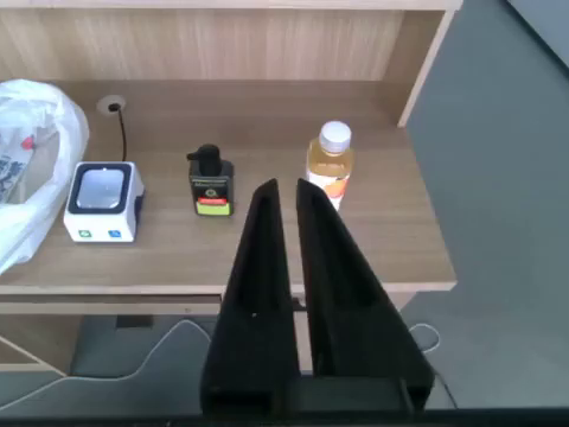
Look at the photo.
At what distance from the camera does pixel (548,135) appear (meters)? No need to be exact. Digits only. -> 1.92
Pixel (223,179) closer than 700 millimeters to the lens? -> Yes
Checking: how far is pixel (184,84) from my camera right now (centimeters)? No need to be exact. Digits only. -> 79
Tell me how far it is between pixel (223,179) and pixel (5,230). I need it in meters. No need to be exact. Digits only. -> 0.32
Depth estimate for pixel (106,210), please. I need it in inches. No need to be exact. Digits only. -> 22
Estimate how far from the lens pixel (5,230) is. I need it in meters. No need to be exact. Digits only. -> 0.52
